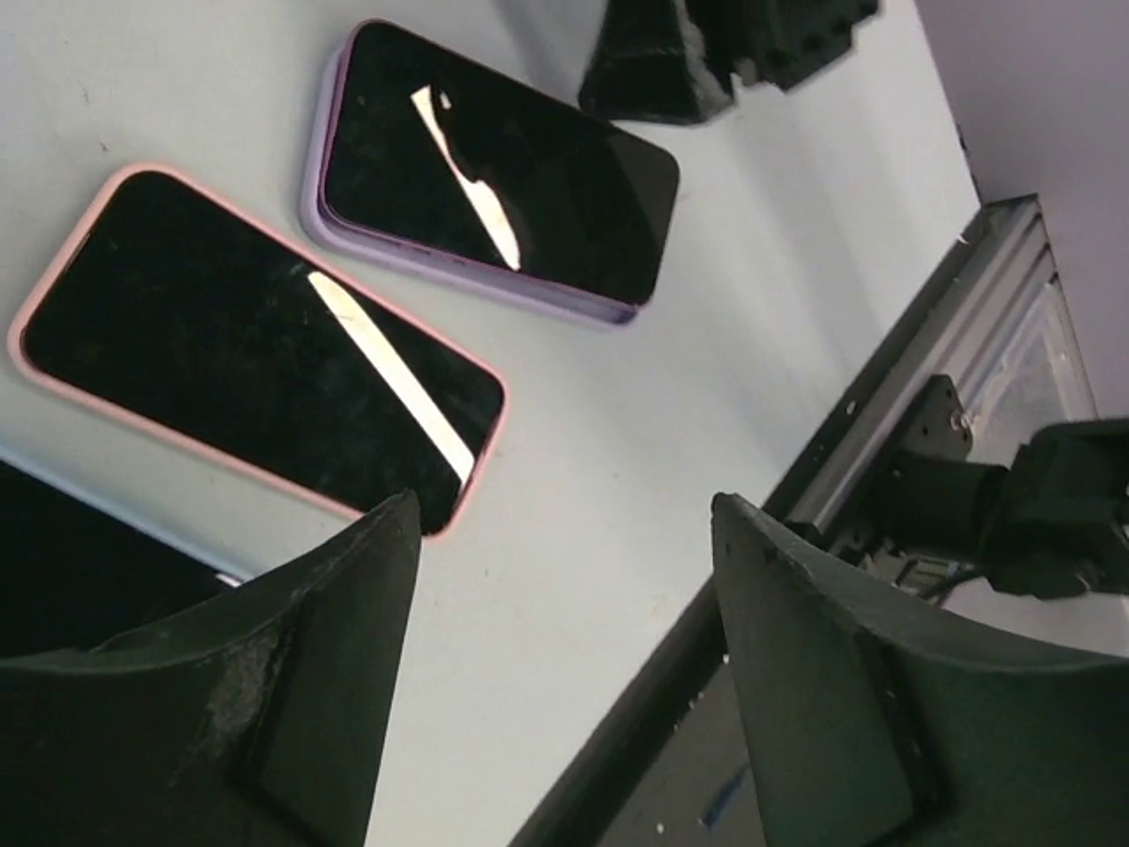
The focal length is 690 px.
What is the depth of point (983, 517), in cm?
38.6
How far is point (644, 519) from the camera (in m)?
0.337
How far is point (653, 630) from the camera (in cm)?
34.4
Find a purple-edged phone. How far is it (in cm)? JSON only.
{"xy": [452, 168], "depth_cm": 26.0}
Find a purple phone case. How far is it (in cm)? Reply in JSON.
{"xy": [515, 290], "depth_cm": 28.8}
